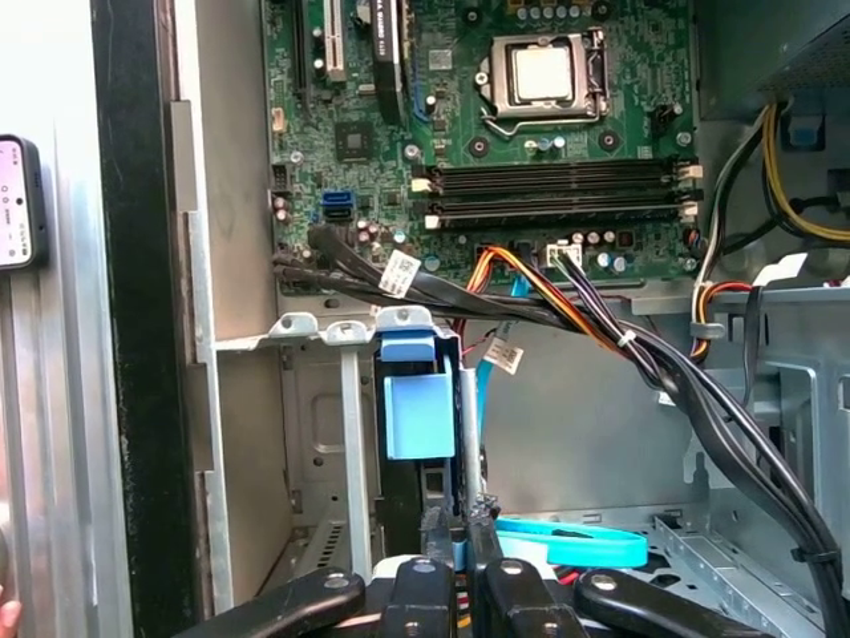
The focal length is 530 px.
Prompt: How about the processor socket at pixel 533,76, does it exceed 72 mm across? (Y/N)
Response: N.

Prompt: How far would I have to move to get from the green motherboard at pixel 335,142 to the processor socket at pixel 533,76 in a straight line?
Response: About 118 mm.

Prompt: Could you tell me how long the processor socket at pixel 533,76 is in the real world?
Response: About 75 mm.

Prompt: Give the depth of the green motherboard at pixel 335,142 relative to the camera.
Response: About 298 mm.

